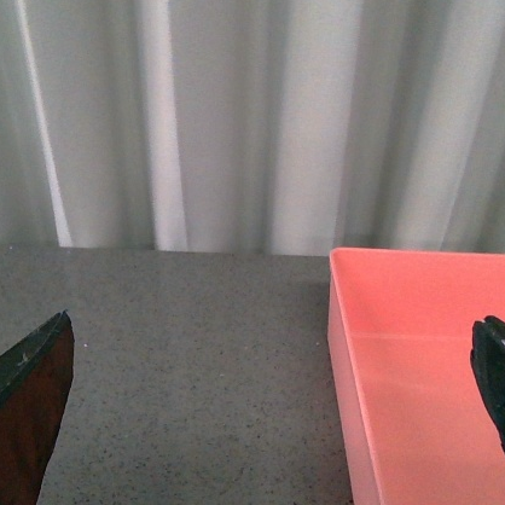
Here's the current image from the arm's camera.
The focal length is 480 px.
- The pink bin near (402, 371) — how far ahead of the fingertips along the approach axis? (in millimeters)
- About 259 mm
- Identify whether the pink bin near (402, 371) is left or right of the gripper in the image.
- Right
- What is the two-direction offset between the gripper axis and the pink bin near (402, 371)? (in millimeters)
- 166 mm to the right; 295 mm down
